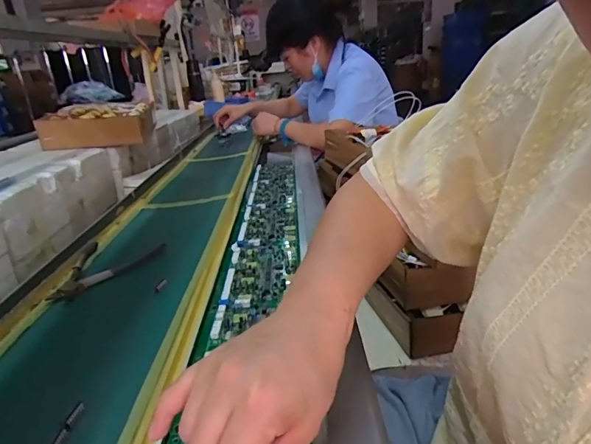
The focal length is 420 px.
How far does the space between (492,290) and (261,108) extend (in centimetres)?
134.2

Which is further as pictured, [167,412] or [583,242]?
[167,412]

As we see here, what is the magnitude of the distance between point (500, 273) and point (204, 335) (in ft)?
0.879

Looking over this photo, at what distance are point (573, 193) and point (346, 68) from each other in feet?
3.435

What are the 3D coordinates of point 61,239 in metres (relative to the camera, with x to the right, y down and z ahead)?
(-0.438, 0.032, 0.792)

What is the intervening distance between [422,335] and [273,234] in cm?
27.4

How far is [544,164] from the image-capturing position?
25.0 cm

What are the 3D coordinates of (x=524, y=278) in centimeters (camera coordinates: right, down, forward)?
(13.1, 3.2, 24.3)

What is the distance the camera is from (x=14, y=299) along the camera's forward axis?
1.418ft

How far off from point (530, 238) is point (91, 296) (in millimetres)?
440

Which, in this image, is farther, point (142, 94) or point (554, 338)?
point (142, 94)

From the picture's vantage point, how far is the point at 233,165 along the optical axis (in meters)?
1.052

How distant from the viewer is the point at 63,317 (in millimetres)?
443

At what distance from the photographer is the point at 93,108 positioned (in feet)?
3.768

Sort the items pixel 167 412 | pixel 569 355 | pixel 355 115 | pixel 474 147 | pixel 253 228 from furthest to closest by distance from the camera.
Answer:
pixel 355 115, pixel 253 228, pixel 474 147, pixel 167 412, pixel 569 355

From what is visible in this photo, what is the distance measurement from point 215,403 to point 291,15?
1.221 meters

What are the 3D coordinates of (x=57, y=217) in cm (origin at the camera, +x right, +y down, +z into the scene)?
(-43.9, -0.9, 77.9)

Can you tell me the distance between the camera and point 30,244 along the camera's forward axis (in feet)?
2.294

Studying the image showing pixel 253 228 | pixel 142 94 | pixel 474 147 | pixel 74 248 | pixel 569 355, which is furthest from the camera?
pixel 142 94

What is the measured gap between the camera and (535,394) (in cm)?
22.7

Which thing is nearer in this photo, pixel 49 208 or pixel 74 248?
pixel 74 248

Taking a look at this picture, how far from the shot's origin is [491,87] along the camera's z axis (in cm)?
29.0

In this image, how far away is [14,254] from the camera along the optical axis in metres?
0.660
